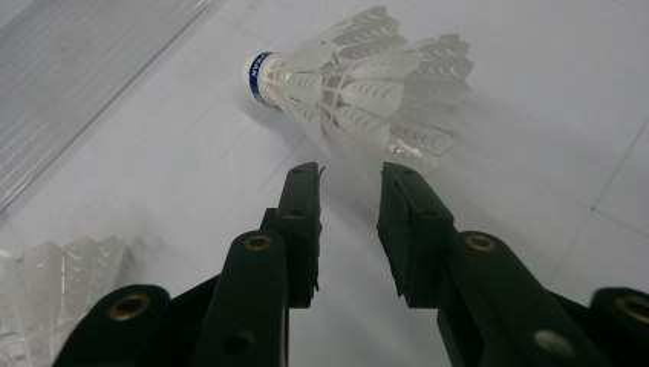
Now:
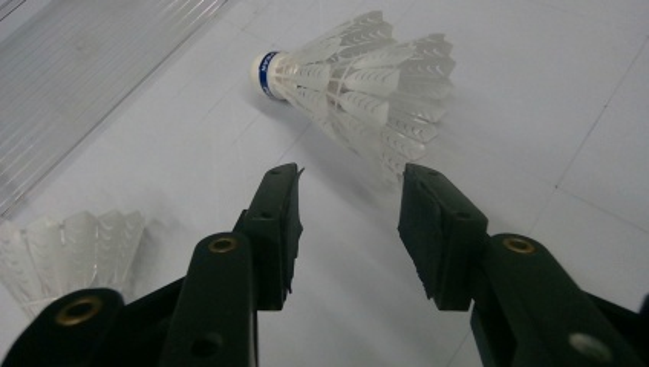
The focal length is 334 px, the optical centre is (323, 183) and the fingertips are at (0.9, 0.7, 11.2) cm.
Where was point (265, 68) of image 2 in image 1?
[256, 72]
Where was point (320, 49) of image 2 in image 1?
[314, 52]
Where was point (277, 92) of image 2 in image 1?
[270, 98]
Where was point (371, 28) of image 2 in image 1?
[373, 25]
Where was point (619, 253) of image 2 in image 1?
out of view
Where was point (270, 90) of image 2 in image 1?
[261, 97]
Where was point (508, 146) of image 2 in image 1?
[536, 159]
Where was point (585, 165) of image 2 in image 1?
[628, 184]
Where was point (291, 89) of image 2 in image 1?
[283, 96]
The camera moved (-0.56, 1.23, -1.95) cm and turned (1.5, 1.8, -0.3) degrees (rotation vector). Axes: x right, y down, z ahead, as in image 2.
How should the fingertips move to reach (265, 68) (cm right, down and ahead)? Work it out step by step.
Same point in image 1: (256, 72)
Lens distortion: small
With the camera's turn undone = (256, 72) rotated by (-1.5, -1.8, 0.3) degrees = (246, 81)
Shift in x = 246 − 265 = -19 px
Pixels from centre = 246 − 323 = -77 px
Depth = (focal length × move right − pixels from centre × move ahead) ÷ shift = (334 × (-0.56) − (-77) × (-1.95)) ÷ (-19) = (-187.04 − 150.15) ÷ (-19) = -337.19 ÷ (-19) = 17.7 cm
Right of the camera = (x − centre x) × depth ÷ focal length = (265 − 323) × 17.7 ÷ 334 = -3.1 cm
Down from the camera = (y − centre y) × depth ÷ focal length = (68 − 183) × 17.7 ÷ 334 = -6.1 cm
From the fingertips = (right, down, depth) − fingertips = (-3.1, -6.1, 17.7) − (0.9, 0.7, 11.2) = (-4.0, -6.8, 6.5) cm
If I closed now, would that point be between the fingertips? no
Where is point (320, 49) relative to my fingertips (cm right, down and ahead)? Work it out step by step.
Same point in image 1: (314, 52)
Lens distortion: small
With the camera's turn undone = (314, 52) rotated by (-1.5, -1.8, 0.3) degrees = (304, 62)
Shift in x = 304 − 320 = -16 px
Pixels from centre = 304 − 323 = -19 px
Depth = (focal length × move right − pixels from centre × move ahead) ÷ shift = (334 × (-0.56) − (-19) × (-1.95)) ÷ (-16) = (-187.04 − 37.05) ÷ (-16) = -224.09 ÷ (-16) = 14.0 cm
Right of the camera = (x − centre x) × depth ÷ focal length = (320 − 323) × 14.0 ÷ 334 = -0.1 cm
Down from the camera = (y − centre y) × depth ÷ focal length = (49 − 183) × 14.0 ÷ 334 = -5.6 cm
From the fingertips = (right, down, depth) − fingertips = (-0.1, -5.6, 14.0) − (0.9, 0.7, 11.2) = (-1.0, -6.3, 2.8) cm
If I closed now, would that point be between the fingertips? no
